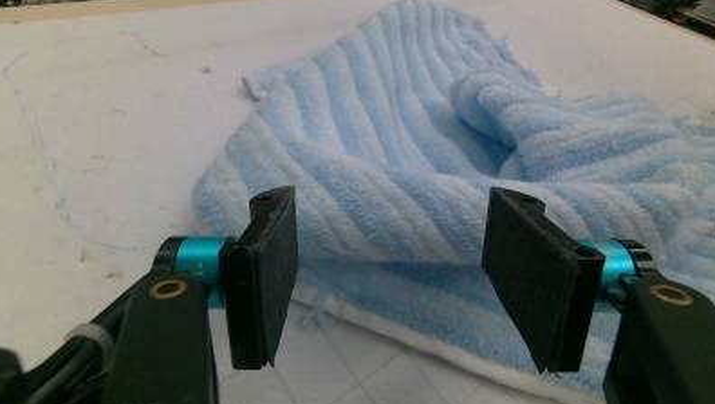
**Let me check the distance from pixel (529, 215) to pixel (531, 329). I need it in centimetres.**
2.3

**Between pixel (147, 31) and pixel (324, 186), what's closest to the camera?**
pixel (324, 186)

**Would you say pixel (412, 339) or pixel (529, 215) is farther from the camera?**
pixel (412, 339)

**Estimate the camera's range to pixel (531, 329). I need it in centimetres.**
7.8

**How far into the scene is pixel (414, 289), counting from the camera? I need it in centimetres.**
14.7

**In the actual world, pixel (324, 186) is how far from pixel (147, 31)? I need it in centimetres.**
21.1

